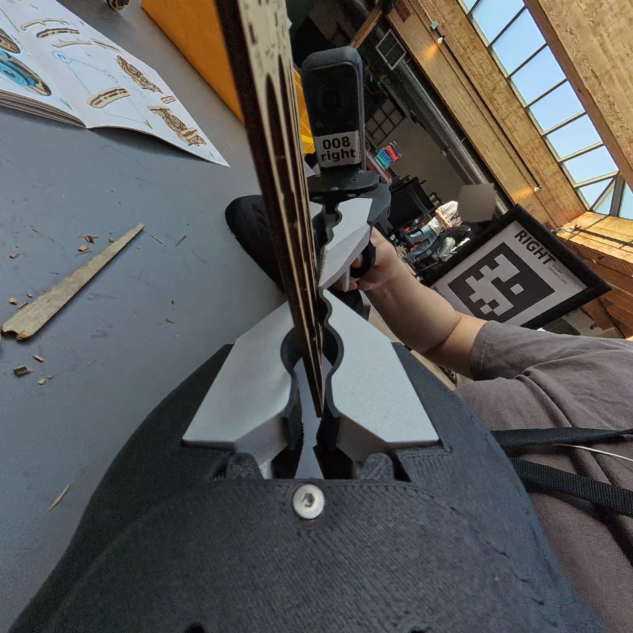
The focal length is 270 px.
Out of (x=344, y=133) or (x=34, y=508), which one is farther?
(x=344, y=133)

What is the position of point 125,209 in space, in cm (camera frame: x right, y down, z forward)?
(-12.0, -6.7, 16.7)

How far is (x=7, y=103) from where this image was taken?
0.479ft

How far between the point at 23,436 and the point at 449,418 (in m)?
0.132

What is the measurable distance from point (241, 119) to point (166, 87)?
0.520ft

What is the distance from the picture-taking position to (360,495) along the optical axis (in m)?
0.051

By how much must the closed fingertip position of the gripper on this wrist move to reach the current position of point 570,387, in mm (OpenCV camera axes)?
(250, 85, 109)

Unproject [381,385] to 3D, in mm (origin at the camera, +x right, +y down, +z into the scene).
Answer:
(19, 21, 79)

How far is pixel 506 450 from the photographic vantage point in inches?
9.11

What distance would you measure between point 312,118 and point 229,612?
274 millimetres

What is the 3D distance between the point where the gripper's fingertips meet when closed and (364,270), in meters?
0.073

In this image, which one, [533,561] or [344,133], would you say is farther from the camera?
[344,133]

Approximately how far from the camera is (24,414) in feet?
0.294

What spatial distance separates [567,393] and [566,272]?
445 mm

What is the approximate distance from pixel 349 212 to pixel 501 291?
1.951ft

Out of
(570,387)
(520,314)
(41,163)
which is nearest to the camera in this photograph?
(41,163)

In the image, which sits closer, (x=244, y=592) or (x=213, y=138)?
(x=244, y=592)

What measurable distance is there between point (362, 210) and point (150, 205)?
0.150m

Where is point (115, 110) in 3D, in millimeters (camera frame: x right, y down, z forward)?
(-150, -154, 198)

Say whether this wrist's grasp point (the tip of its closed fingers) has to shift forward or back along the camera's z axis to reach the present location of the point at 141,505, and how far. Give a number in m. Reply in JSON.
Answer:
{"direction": "back", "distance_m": 0.100}

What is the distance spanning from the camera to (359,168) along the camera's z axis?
25.1 cm

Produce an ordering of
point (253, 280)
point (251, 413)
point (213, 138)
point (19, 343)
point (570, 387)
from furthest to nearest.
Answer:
point (213, 138), point (570, 387), point (253, 280), point (19, 343), point (251, 413)

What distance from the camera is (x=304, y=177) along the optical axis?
0.378 ft

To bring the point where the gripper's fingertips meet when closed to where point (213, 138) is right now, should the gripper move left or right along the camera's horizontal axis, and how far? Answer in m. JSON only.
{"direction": "left", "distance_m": 0.125}

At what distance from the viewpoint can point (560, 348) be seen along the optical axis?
314mm

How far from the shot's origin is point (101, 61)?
219mm

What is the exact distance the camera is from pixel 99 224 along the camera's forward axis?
0.148 meters
